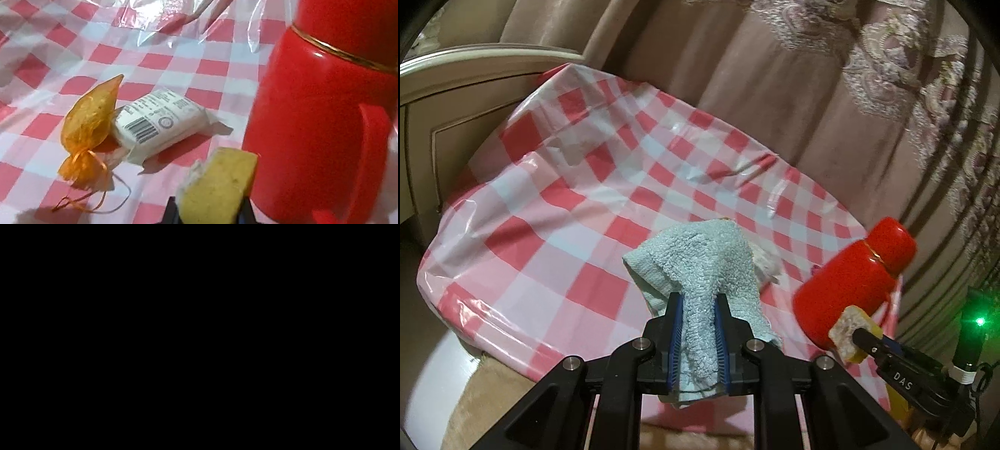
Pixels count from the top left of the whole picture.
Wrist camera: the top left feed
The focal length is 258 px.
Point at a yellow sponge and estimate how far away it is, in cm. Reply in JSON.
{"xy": [216, 196], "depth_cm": 11.2}
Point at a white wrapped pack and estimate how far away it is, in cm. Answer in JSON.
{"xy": [160, 125], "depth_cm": 27.3}
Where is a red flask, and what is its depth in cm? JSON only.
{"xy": [335, 113], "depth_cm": 15.0}
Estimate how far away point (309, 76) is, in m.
0.155
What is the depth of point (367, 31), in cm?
12.6
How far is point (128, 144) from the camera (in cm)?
26.3
